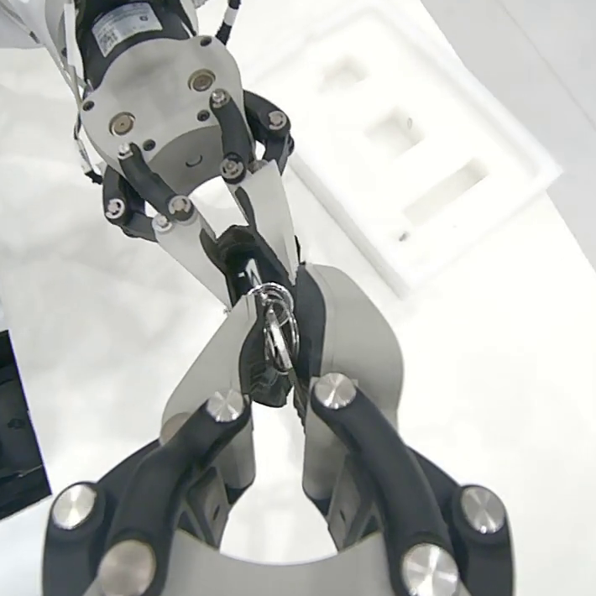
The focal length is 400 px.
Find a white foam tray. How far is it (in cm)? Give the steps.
Position in the image: (415, 159)
Endpoints: (316, 196), (467, 70)
Apparent size = sqrt((467 - 316)**2 + (196 - 70)**2) = 197 px
Real size ~ 21.6 cm
Distance from the camera = focal length * real size / apparent size = 400 * 21.6 / 197 = 43.9 cm
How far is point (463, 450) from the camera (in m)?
0.383
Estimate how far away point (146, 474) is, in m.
0.071
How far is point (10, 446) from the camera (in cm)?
69.5
